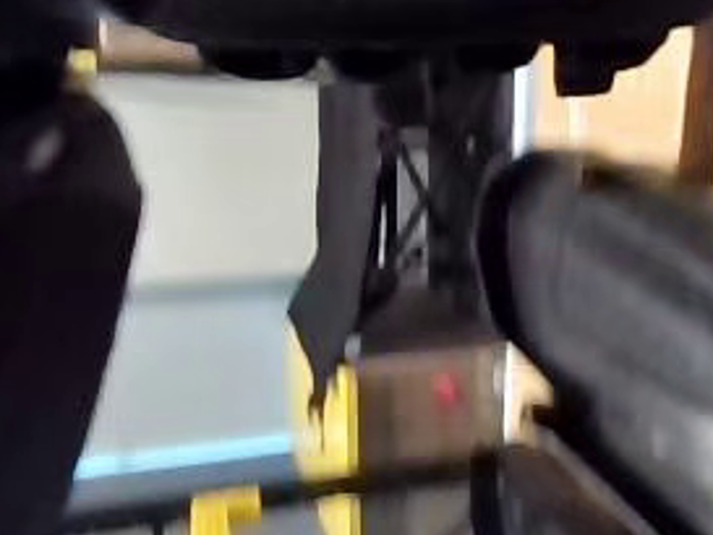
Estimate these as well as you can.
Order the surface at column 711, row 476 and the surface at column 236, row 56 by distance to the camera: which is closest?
Should be the surface at column 236, row 56.
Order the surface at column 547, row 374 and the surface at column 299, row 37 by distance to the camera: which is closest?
Should be the surface at column 299, row 37.
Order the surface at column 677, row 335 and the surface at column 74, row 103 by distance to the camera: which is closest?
Should be the surface at column 74, row 103.
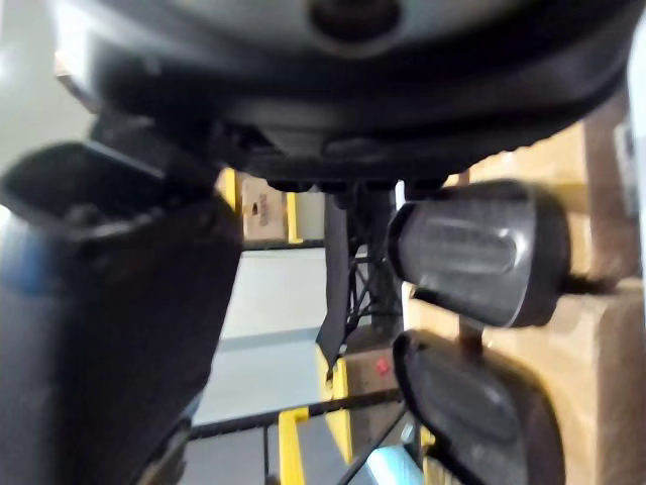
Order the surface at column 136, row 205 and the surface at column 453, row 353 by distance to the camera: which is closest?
Should be the surface at column 136, row 205.
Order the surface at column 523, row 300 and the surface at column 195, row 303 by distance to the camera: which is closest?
Should be the surface at column 195, row 303.
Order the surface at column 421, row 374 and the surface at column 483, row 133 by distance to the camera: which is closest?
Should be the surface at column 483, row 133.
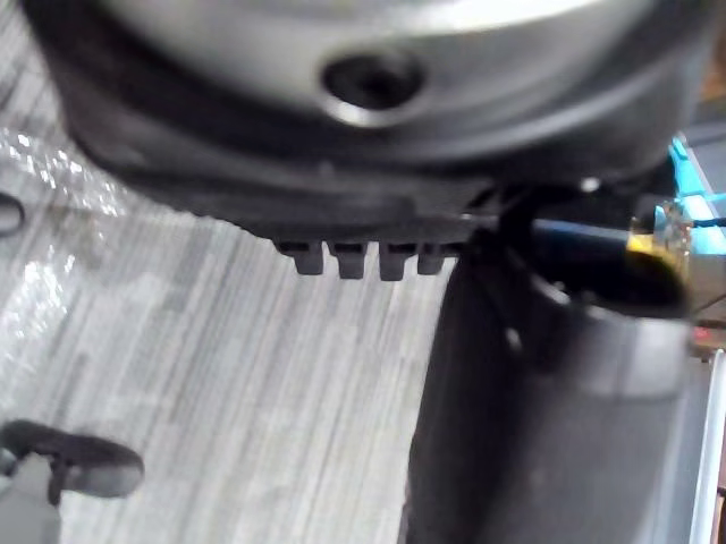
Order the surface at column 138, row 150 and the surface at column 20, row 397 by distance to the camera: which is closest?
Should be the surface at column 138, row 150.
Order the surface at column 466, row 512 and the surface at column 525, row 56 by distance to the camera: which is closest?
Should be the surface at column 525, row 56.
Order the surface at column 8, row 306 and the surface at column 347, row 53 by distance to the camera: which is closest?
Should be the surface at column 347, row 53.
